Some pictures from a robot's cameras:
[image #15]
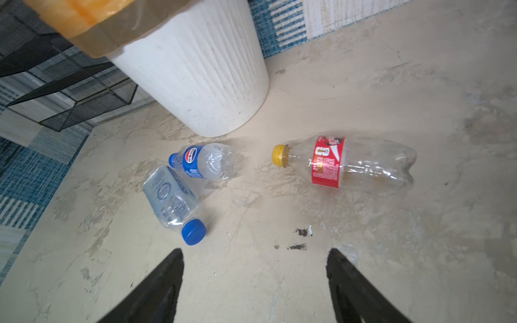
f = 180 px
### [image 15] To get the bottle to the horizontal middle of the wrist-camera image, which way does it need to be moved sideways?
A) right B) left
B

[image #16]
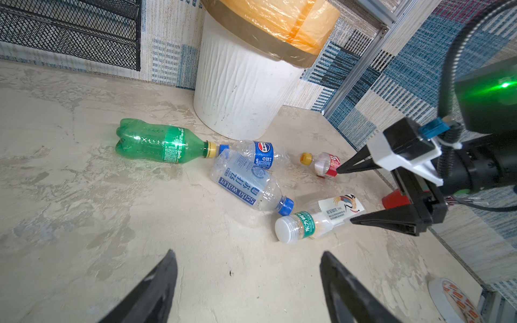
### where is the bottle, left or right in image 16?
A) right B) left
B

